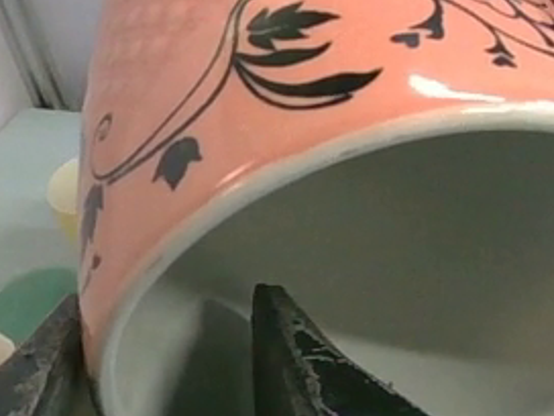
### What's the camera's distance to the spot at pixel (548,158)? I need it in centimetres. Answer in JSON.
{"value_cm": 13.5}

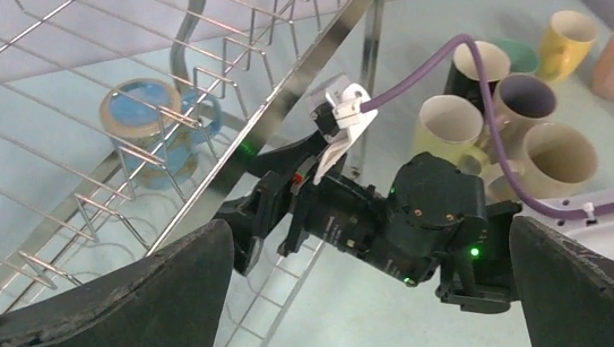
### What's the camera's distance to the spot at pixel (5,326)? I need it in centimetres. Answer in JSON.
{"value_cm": 7.9}

